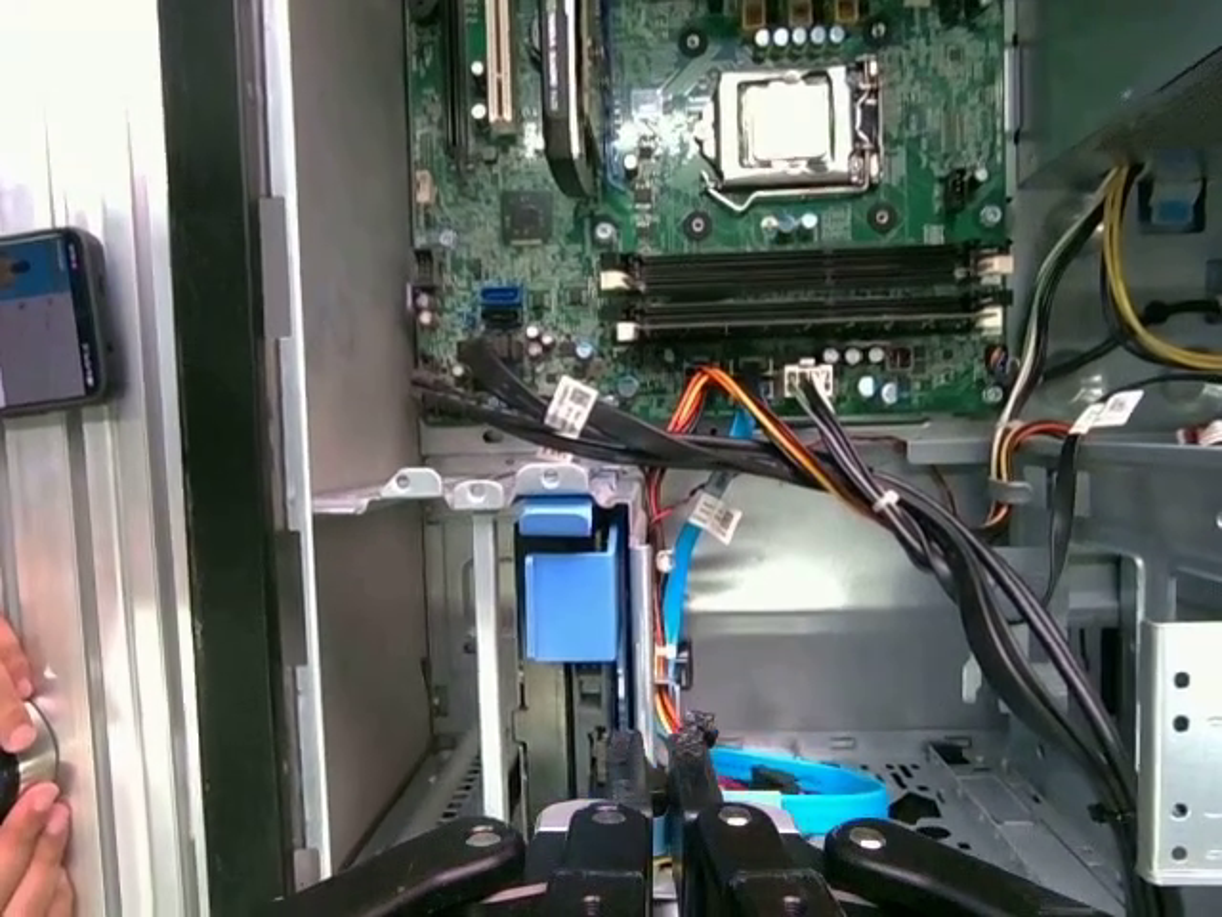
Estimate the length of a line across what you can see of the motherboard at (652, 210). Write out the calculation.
Real span ≈ 24.2 cm
Opposite edges: (413, 210), (1005, 210)
Apparent span = 1005 - 413 = 592 px
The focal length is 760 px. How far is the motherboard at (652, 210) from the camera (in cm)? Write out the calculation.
Distance = focal length × real span / apparent span = 760 × 24.2 / 592 = 31.1 cm
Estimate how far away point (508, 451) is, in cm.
33.1
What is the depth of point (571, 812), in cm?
11.9
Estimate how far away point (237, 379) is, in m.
0.166
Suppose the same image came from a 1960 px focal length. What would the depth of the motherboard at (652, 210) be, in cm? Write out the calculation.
Distance = focal length × real span / apparent span = 1960 × 24.2 / 592 = 80.1 cm
